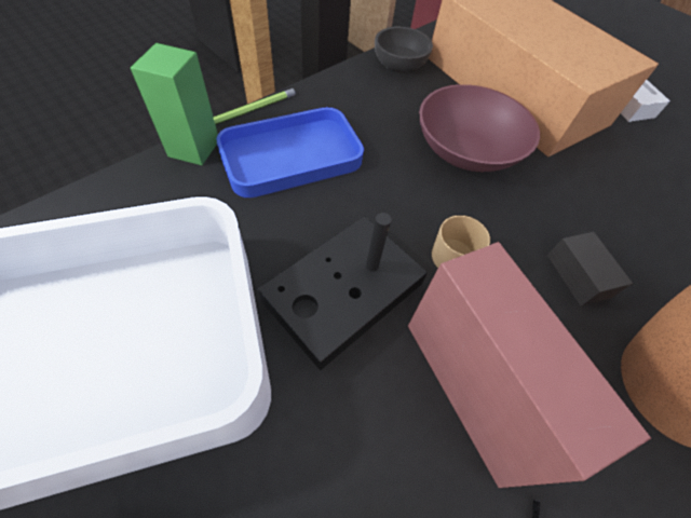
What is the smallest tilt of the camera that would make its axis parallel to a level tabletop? approx. 57 degrees
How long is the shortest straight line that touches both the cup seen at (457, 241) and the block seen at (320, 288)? approx. 0.025 meters
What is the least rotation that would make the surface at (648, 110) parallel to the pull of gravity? approx. 0 degrees
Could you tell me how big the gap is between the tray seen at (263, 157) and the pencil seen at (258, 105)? approx. 0.032 meters
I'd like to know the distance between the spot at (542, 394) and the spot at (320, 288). approx. 0.184 meters
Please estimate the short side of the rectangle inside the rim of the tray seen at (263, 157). approx. 0.087 meters
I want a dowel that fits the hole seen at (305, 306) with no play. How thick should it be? approx. 0.022 meters
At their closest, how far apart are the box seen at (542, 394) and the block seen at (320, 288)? approx. 0.021 meters
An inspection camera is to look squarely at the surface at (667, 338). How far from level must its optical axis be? approx. 7 degrees
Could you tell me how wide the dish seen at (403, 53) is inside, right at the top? approx. 0.074 meters
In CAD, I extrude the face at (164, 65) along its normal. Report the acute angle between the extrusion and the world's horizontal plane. approx. 90 degrees
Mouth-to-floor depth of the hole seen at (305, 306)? approx. 0.010 meters
